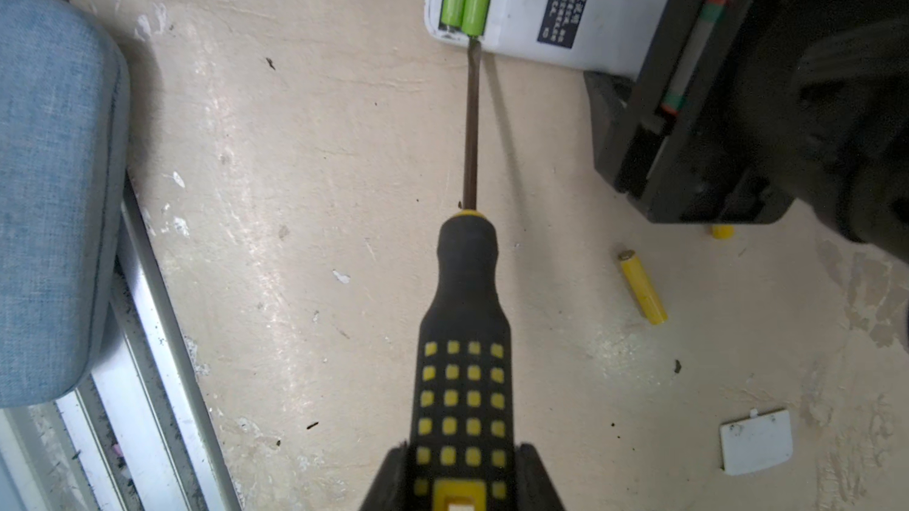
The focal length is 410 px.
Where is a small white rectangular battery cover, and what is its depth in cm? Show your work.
Location: (756, 442)
Endpoints: (752, 409), (758, 471)
Span in the image = sqrt((758 - 752)^2 + (471 - 409)^2) = 62 px
Actual span: about 3.9 cm
Distance from the camera = focal length * actual span / span in the image = 410 * 3.9 / 62 = 25.8 cm
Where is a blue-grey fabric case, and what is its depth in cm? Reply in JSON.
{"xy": [9, 191], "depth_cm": 15.4}
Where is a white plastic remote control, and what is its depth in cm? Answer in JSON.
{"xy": [621, 20], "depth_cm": 18.5}
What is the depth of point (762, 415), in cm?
26.5
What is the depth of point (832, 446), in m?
0.280
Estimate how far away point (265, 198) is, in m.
0.201
